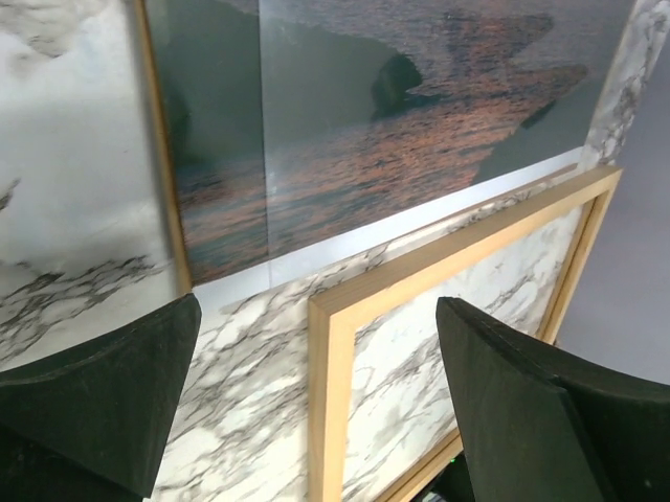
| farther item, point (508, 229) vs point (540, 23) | Point (508, 229) |
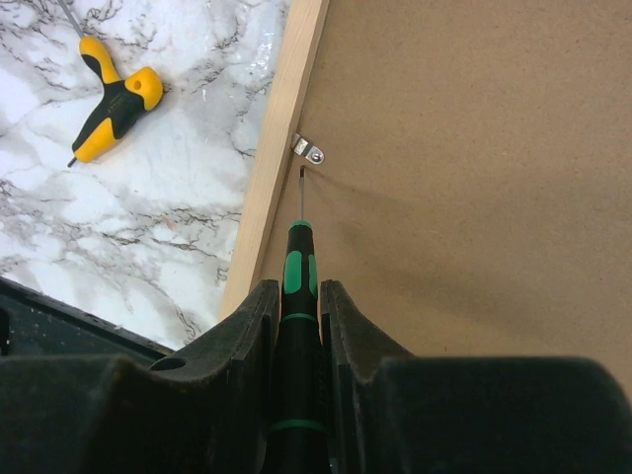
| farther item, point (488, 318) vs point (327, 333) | Point (488, 318) |
